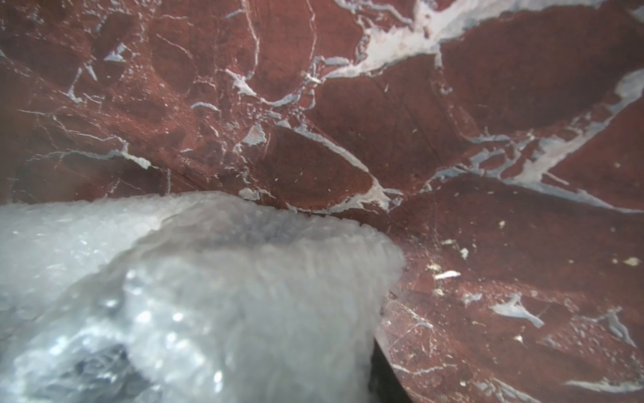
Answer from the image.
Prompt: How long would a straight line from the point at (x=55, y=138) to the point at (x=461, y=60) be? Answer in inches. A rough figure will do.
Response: 10 in

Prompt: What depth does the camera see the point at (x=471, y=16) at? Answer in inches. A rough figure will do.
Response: 4 in

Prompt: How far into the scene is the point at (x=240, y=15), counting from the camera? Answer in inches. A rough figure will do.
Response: 4 in

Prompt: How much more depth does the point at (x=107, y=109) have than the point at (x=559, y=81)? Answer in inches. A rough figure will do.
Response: 2 in

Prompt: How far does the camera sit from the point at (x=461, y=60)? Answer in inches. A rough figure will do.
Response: 4 in

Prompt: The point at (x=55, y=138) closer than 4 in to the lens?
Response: No

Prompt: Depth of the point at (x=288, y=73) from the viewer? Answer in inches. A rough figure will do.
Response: 4 in

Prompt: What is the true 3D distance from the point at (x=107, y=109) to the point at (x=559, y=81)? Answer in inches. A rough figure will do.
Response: 9 in

